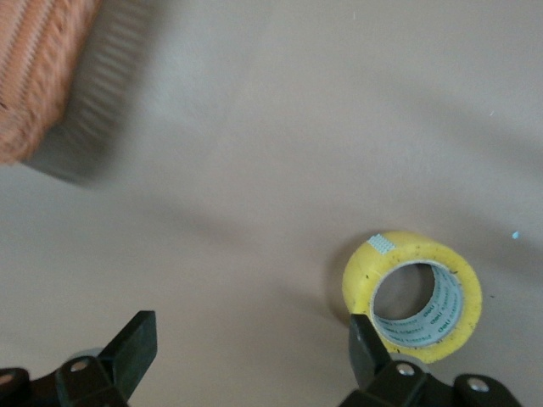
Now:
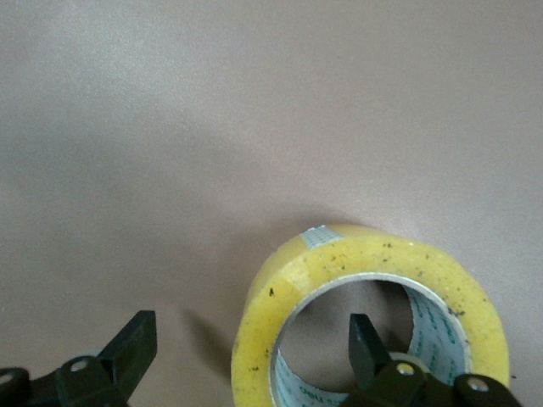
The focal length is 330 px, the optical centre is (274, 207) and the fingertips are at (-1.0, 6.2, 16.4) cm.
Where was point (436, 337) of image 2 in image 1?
[446, 284]
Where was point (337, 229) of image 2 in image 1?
[389, 238]
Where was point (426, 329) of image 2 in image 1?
[441, 280]
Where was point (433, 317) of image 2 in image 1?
[444, 274]
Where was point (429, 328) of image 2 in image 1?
[443, 279]
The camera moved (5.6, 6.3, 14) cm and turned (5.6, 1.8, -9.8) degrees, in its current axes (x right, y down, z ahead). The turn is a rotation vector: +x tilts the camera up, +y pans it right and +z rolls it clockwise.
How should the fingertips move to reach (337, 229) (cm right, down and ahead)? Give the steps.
In image 1: (389, 238)
Lens distortion: small
With the camera's turn undone = (389, 238) rotated by (-5.6, -1.8, 9.8) degrees = (370, 289)
Disparity in y = 289 - 229 = 60 px
Pixels from centre = 289 - 207 = 82 px
Depth = (focal length * move down - pixels from centre * move ahead) / disparity = (330 * 6.3 - 82 * 14) / 60 = (2079 - 1148) / 60 = 931 / 60 = 15.5 cm
Right of the camera = (x - centre x) * depth / focal length = (337 - 274) * 15.5 / 330 = 3.0 cm
Down from the camera = (y - centre y) * depth / focal length = (229 - 207) * 15.5 / 330 = 1.0 cm
From the fingertips = (right, down, depth) - fingertips = (3.0, 1.0, 15.5) - (-1.0, 6.2, 16.4) = (4.0, -5.2, -0.9) cm
Between the fingers? no
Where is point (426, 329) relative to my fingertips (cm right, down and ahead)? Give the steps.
In image 1: (441, 280)
Lens distortion: small, but the shift is too small to rely on once the turn is undone
Depth ~ 15.9 cm
Right of the camera = (x - centre x) * depth / focal length = (426 - 274) * 15.9 / 330 = 7.3 cm
Down from the camera = (y - centre y) * depth / focal length = (329 - 207) * 15.9 / 330 = 5.9 cm
From the fingertips = (right, down, depth) - fingertips = (7.3, 5.9, 15.9) - (-1.0, 6.2, 16.4) = (8.3, -0.3, -0.5) cm
Between the fingers? no
